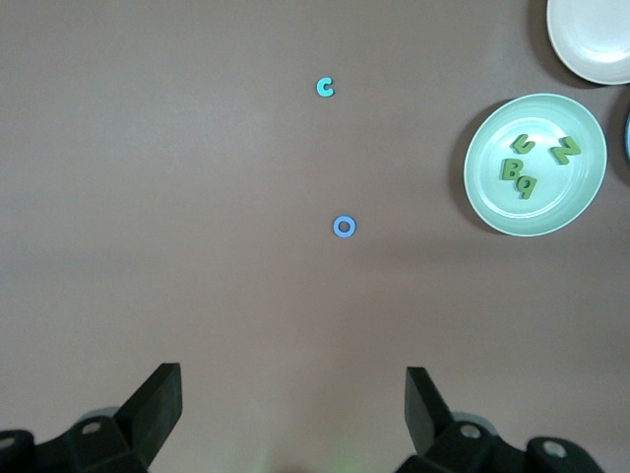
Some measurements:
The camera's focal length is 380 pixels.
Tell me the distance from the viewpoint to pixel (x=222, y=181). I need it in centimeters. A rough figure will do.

58 centimeters.

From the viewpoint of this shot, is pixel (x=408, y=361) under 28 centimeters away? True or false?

False.

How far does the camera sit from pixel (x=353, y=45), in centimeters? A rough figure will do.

53 centimeters.

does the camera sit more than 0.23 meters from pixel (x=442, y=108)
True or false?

True.

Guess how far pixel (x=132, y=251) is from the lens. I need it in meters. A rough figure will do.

0.60 meters.

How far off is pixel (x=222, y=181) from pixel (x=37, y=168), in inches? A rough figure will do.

11 inches.

